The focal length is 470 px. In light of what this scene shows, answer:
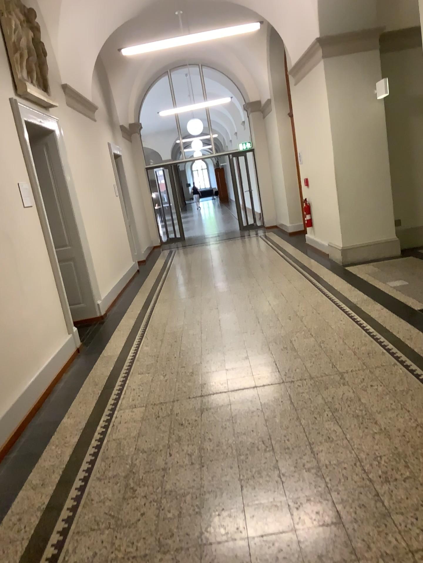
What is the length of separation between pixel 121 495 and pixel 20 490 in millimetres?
613

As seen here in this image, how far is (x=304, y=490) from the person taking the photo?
7.19 feet

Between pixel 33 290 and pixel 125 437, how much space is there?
5.61 feet

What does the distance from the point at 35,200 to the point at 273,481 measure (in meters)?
3.26

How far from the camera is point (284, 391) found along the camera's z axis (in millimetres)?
3207

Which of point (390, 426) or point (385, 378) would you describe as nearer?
point (390, 426)

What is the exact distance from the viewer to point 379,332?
398 cm

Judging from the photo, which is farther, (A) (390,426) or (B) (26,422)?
(B) (26,422)

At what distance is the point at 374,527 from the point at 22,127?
4.08m

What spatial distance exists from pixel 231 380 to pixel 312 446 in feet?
3.56

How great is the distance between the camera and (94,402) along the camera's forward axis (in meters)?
3.50

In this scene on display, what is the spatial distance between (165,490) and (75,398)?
4.96 feet

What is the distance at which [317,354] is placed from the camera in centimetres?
373

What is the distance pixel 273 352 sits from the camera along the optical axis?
3.95 metres

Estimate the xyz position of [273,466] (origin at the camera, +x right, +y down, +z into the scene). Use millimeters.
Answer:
(314, 962, 2412)

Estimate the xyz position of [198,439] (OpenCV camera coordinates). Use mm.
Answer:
(-83, 950, 2775)

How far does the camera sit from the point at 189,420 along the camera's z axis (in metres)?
3.03

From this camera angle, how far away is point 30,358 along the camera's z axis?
12.2 ft

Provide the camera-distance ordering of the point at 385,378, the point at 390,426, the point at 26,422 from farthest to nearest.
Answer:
the point at 26,422
the point at 385,378
the point at 390,426

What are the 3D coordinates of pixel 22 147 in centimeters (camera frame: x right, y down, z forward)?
(-170, -118, 418)

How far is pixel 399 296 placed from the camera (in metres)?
4.83

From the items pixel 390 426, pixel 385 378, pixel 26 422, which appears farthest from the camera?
pixel 26 422
